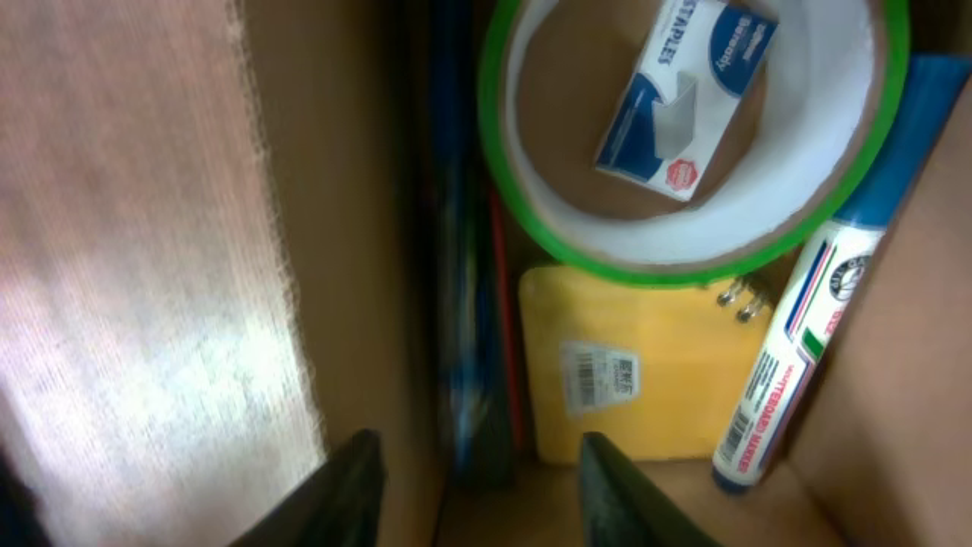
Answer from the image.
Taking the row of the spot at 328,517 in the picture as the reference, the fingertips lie above it.
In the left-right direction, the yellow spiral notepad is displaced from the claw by 2.1 inches to the right.
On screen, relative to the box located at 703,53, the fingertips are lower.
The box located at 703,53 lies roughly 4.7 inches from the fingertips.
